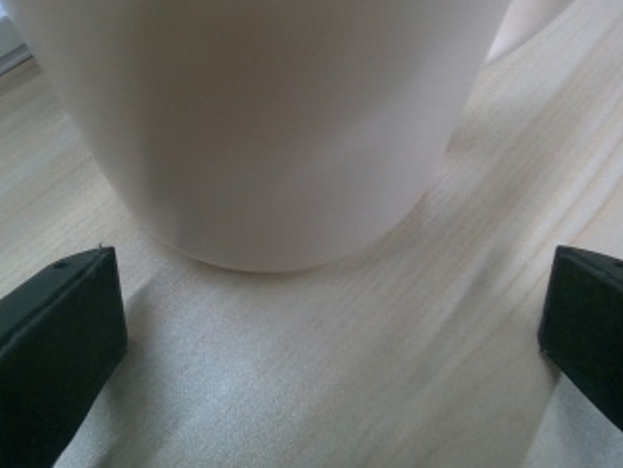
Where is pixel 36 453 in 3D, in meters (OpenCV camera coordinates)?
(-0.039, 0.031, 0.058)

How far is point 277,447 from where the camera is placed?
0.284 feet

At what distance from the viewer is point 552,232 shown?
0.114 metres

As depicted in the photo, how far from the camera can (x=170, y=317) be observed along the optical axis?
9.7cm

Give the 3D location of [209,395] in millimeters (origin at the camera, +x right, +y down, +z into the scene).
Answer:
(-22, 34, 90)

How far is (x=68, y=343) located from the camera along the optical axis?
64mm

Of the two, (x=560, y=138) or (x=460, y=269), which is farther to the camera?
(x=560, y=138)

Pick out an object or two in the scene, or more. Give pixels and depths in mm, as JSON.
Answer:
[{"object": "mug", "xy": [265, 124], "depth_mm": 59}]

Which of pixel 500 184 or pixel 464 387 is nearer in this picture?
pixel 464 387

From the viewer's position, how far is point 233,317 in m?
0.098

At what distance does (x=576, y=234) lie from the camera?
4.48 inches

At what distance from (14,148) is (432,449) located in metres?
0.129

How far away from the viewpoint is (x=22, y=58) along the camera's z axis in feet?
0.417

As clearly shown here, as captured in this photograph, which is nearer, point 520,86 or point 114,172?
point 114,172

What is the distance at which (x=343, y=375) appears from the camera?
94 millimetres

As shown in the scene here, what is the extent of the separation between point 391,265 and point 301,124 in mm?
55

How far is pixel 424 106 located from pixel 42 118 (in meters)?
0.109

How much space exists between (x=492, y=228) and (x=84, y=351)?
0.097m
